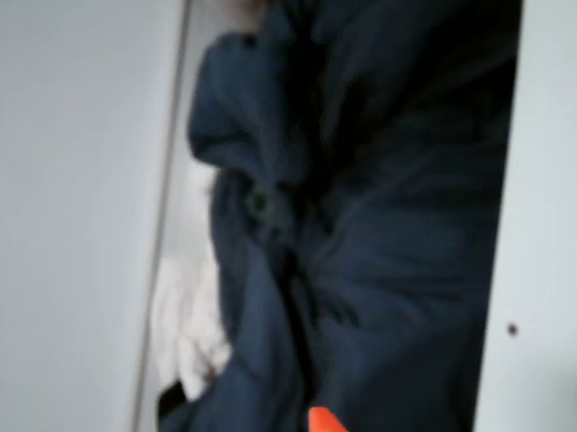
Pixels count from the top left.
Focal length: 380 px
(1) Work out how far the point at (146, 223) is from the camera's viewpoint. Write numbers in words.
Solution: ninety-nine centimetres
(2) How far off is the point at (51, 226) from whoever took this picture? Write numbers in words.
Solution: ninety-one centimetres
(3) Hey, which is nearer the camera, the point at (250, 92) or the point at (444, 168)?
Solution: the point at (444, 168)
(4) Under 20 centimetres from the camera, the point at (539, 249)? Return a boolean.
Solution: false
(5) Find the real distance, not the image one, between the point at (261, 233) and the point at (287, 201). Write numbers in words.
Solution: seventeen centimetres
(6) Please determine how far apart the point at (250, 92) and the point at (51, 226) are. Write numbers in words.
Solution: sixty-five centimetres
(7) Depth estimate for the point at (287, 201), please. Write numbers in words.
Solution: sixty centimetres
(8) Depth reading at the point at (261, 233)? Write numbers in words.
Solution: seventy-five centimetres
